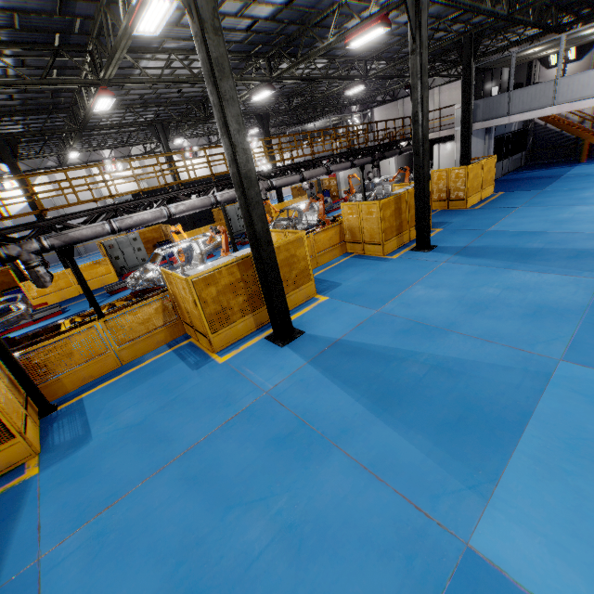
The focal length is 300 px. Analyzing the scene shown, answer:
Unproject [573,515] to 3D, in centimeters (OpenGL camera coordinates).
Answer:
(317, -251, -341)

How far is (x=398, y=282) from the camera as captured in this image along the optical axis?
985cm

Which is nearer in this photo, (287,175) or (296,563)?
(296,563)

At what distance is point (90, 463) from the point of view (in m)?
5.52

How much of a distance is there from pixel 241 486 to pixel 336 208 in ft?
74.1

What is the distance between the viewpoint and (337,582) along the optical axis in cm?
329

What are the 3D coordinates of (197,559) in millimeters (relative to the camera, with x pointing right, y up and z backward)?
(-1266, -3328, -3770)

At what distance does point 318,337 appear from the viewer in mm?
7832

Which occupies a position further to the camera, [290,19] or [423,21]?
[290,19]

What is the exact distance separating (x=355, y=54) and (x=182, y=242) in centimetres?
1498

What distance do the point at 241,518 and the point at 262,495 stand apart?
384 mm

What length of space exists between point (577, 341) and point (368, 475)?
5076 mm

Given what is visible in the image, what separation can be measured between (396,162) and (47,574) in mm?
30543

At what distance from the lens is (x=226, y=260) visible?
26.8ft

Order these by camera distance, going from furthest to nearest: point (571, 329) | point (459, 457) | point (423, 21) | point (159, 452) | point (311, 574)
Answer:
1. point (423, 21)
2. point (571, 329)
3. point (159, 452)
4. point (459, 457)
5. point (311, 574)

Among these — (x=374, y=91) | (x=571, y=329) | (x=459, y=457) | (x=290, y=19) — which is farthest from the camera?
(x=374, y=91)

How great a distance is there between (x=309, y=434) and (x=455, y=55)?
30205 millimetres

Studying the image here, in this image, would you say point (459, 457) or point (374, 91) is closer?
point (459, 457)

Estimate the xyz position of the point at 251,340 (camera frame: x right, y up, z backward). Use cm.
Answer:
(-130, -122, -840)

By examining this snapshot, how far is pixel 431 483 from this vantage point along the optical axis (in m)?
4.03

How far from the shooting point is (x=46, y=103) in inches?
569

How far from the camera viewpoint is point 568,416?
4496mm

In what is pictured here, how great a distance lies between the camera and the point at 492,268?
9.41m
